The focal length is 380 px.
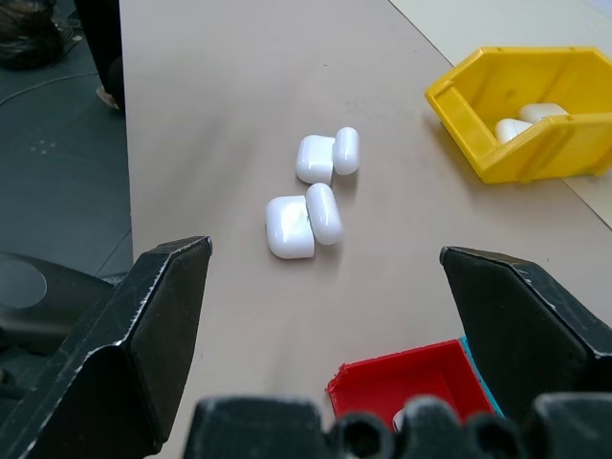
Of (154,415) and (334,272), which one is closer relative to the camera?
(154,415)

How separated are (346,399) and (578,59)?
38.3 centimetres

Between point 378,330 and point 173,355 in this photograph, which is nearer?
point 173,355

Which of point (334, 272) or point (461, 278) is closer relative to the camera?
point (461, 278)

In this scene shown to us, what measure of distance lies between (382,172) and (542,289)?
25.7 centimetres

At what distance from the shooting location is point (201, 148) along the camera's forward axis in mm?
314

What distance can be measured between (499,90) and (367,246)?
0.223 meters

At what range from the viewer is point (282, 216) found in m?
0.255

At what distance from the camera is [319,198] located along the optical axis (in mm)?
257

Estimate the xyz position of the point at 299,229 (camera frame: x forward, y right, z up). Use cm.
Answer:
(24.8, -0.1, 0.0)

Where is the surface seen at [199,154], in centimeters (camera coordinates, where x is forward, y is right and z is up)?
(31.0, -8.3, 6.1)

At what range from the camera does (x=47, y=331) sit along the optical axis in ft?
1.186

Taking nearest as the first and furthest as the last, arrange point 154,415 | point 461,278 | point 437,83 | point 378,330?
point 154,415 → point 461,278 → point 378,330 → point 437,83

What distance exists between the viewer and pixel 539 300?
6.6 cm

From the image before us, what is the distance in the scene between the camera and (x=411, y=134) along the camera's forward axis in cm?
35.2

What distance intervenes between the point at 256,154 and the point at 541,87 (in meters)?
0.291

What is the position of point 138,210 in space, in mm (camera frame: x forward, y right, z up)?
(267, -115, 13)

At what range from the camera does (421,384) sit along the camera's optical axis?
0.685ft

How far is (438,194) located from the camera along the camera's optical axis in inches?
12.01

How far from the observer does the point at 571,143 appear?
11.74 inches

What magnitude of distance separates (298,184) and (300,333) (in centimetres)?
12.4

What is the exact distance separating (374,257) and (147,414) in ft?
0.702

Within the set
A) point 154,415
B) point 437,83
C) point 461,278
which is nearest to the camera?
point 154,415
